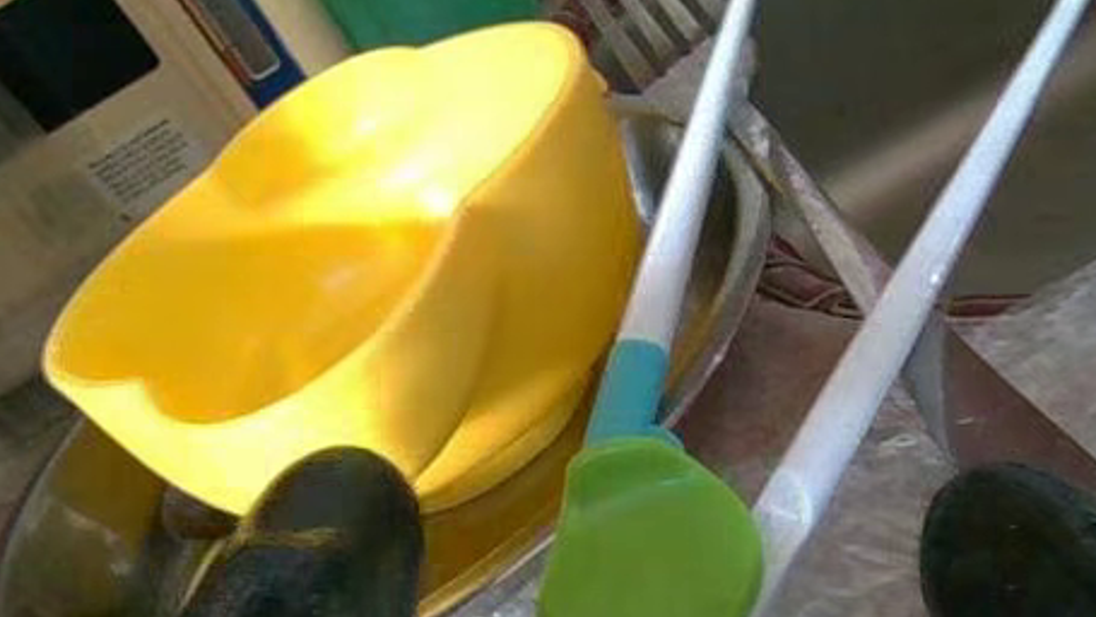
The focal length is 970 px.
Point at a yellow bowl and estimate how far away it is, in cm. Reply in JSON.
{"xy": [360, 271], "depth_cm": 22.1}
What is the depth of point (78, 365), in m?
0.17
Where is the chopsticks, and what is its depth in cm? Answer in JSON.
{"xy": [670, 473], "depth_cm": 10.5}
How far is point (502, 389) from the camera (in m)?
0.14
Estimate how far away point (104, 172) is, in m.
0.30
